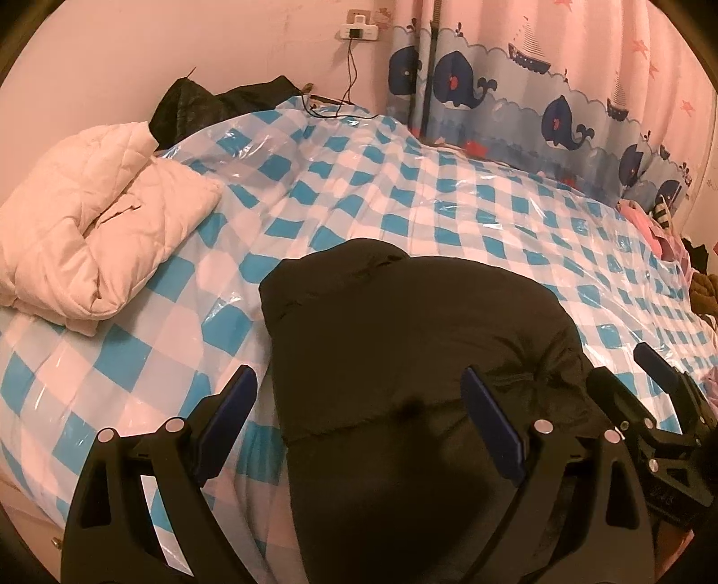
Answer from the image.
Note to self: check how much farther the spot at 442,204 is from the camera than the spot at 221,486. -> 16.9 inches
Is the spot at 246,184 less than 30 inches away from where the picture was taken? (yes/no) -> Yes
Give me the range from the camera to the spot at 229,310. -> 12.0 inches
